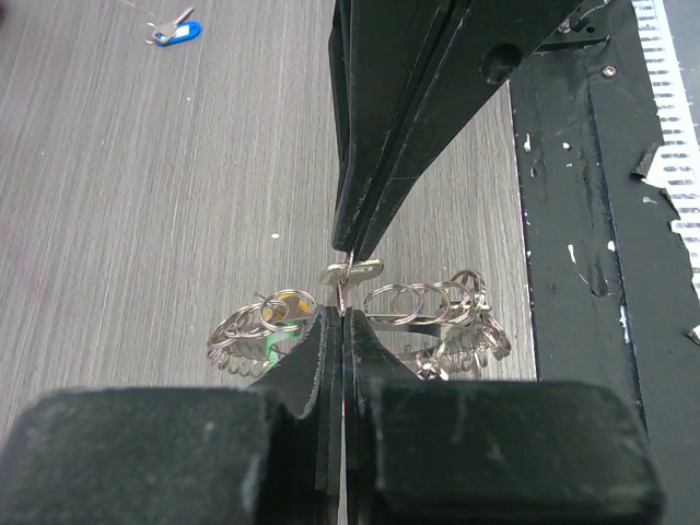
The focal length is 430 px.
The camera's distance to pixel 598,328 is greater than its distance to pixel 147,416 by 25 centimetres.
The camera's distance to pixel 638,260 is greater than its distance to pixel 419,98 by 19 centimetres.
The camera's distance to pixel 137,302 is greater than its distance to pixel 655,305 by 6 centimetres.
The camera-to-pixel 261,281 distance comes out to 33 centimetres.
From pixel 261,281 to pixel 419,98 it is 25 centimetres.
